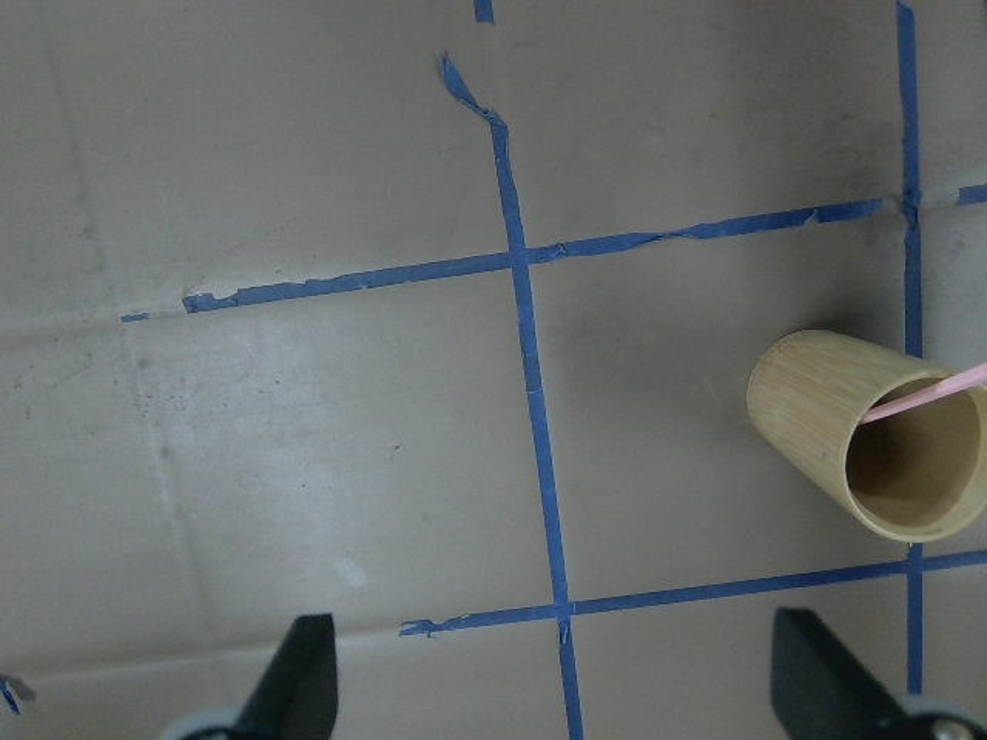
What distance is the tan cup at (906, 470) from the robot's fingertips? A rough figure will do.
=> 307 mm
